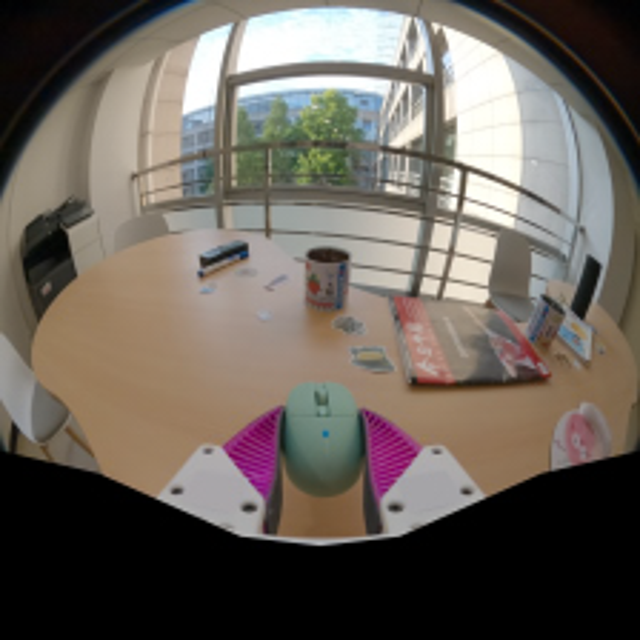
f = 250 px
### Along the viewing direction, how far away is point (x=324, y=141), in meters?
1.300

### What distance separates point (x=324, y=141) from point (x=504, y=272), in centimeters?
134.5

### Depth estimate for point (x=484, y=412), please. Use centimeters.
23.8

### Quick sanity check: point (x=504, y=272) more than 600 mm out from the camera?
yes

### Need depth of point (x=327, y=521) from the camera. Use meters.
0.152

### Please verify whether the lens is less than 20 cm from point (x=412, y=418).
no

